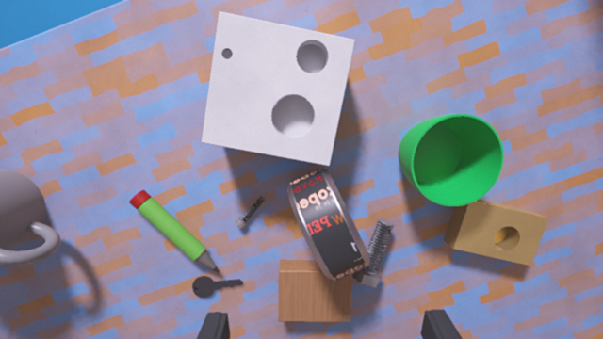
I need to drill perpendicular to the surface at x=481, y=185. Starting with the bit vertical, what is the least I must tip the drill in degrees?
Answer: 87
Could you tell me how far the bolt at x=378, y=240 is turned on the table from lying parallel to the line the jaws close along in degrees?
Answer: 72
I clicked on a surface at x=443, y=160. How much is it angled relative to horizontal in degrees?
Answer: 0
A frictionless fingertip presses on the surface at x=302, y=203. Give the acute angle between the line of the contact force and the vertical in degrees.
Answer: 47
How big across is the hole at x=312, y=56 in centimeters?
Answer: 2.2
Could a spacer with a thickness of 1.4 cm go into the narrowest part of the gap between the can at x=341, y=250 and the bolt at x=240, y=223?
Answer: Yes
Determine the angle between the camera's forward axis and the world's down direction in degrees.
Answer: 10
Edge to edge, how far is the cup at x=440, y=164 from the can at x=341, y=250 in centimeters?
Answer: 5.6
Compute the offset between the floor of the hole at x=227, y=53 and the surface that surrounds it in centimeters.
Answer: 0.6
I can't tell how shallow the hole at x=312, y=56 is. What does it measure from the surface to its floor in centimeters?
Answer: 1.6
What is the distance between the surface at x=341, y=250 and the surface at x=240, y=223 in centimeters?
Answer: 11.0
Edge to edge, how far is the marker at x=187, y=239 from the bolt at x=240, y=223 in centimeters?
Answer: 3.7
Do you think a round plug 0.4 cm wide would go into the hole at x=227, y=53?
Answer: Yes
